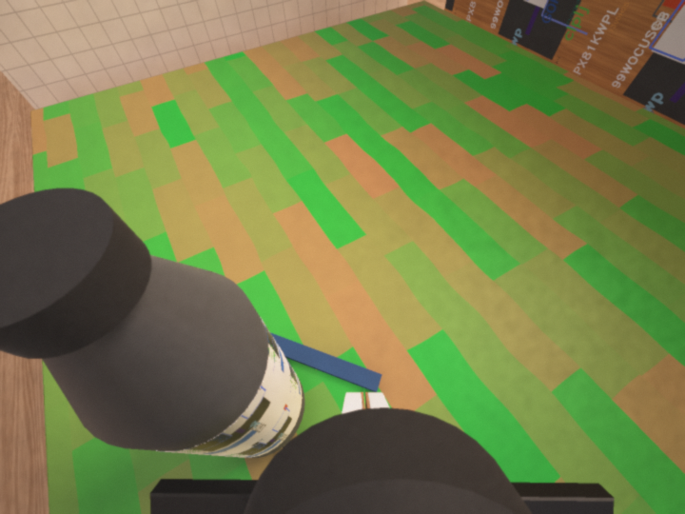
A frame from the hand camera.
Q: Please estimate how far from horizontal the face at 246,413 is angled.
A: 90°
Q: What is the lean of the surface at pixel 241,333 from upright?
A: 23°
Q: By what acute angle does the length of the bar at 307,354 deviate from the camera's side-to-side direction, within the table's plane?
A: 21°
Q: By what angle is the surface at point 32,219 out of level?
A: 0°
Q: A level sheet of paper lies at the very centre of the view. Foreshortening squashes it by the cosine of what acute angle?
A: 34°
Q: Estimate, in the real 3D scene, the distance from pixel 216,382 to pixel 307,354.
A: 5 inches
